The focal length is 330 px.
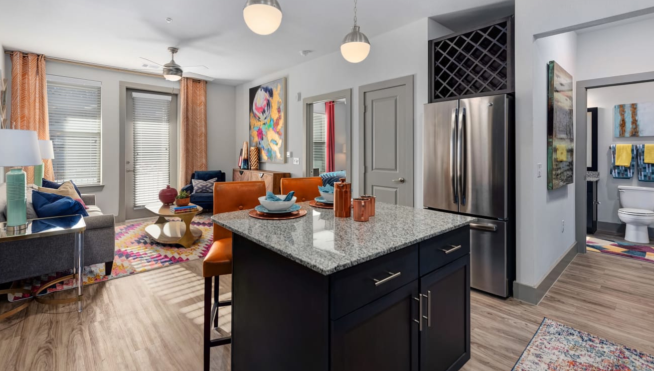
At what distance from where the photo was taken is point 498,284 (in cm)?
278

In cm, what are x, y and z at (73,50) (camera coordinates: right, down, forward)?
(-351, -186, 442)

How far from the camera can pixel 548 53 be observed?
3023 millimetres

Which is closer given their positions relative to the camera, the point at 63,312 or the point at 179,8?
the point at 63,312

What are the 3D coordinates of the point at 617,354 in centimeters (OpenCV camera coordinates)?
(173, 101, 200)

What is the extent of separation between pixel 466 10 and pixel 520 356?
2986 millimetres

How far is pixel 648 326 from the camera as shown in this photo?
92.0 inches

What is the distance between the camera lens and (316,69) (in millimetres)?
4779

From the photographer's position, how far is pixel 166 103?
6.02 m

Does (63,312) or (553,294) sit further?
(553,294)

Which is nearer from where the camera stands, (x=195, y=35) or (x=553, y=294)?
(x=553, y=294)

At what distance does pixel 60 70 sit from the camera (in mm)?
4903

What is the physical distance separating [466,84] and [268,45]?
8.13 feet

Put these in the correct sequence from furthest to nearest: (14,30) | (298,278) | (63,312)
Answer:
(14,30) → (63,312) → (298,278)

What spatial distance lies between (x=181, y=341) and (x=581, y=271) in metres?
3.76

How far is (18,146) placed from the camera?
225cm

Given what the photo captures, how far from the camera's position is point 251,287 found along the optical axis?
138cm

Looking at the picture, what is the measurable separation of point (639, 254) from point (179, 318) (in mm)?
4973

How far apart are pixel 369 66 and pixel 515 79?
168 centimetres

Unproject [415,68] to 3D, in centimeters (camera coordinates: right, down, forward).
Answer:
(92, -123, 349)

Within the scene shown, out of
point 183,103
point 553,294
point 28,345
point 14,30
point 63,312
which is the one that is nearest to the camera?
point 28,345

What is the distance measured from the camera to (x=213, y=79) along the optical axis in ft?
19.7

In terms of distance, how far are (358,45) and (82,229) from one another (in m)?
2.37
